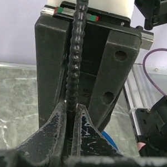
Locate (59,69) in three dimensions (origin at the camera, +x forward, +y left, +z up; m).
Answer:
(0.165, 0.017, 0.010)

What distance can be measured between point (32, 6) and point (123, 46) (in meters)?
0.53

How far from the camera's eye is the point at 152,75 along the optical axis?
78.5 cm

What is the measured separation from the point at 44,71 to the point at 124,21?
6.5 centimetres

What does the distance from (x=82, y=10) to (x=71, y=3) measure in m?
0.05

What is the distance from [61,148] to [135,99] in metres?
0.64

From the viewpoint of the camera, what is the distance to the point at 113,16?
159 millimetres

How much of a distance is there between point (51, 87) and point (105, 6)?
0.07 meters

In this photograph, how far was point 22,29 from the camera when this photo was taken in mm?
657

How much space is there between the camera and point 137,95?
2.319 ft

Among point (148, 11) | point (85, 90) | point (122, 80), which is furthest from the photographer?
point (148, 11)

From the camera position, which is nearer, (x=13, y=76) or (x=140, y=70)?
(x=13, y=76)

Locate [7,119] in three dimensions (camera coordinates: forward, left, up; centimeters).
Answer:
(57.0, 18.0, -8.6)

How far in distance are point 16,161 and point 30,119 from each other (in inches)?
22.22

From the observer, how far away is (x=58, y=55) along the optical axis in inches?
6.27

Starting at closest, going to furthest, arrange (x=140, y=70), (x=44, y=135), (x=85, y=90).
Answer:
(x=44, y=135)
(x=85, y=90)
(x=140, y=70)

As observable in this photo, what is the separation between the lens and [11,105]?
1.968ft

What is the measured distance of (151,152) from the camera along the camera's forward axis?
1.886 feet

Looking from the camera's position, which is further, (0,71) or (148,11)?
(0,71)

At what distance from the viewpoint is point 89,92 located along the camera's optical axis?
0.18 meters

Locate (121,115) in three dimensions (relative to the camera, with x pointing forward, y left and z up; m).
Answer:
(0.648, -0.102, -0.087)

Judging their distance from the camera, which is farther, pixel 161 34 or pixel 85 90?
pixel 161 34

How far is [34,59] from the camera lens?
0.74m
